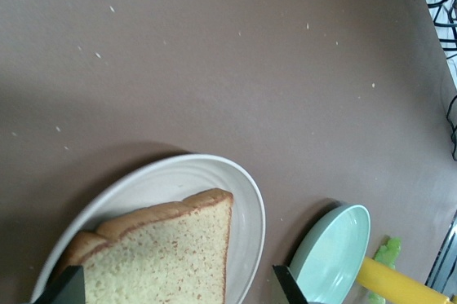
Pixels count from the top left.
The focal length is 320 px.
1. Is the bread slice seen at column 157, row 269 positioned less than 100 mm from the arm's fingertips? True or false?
True.
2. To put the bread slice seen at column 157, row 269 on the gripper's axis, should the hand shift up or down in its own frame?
Down.
